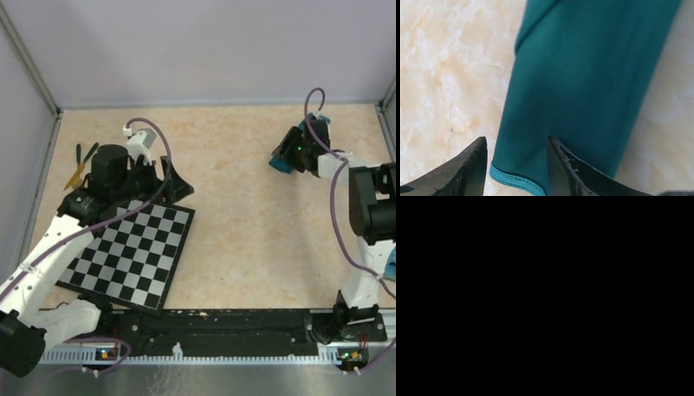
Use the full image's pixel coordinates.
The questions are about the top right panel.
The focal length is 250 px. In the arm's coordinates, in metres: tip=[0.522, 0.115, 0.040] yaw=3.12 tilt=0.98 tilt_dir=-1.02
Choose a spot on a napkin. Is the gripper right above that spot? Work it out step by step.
Napkin: at (590, 66)
Going straight down, the gripper lands at: (521, 140)
Offset right in the image ≈ 0.041 m
Offset up in the image ≈ 0.044 m
Image right, in the arm's axes = (cos(yaw), sin(yaw)) = (cos(3.12), sin(3.12)) = (-1.000, 0.022)
Image up, in the arm's axes = (-sin(yaw), cos(yaw)) = (-0.022, -1.000)
Move = offset right · image right + offset up · image up = 0.041 · (-1.000, 0.022) + 0.044 · (-0.022, -1.000) = (-0.042, -0.043) m
Target = tip + move = (0.522, 0.115) + (-0.042, -0.043) = (0.480, 0.072) m
Length of the move = √((-0.042)² + (-0.043)²) = 0.060 m
Lined up (within 0.02 m)? 0.060 ≥ 0.02, so no
